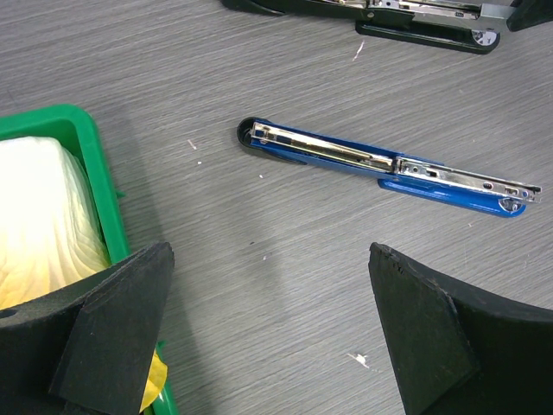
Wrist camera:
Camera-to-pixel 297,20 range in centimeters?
32.6 centimeters
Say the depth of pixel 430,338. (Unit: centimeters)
9.2 centimeters
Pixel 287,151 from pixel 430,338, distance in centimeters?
21.7 centimeters
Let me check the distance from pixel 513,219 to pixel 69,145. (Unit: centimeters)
40.6 centimeters
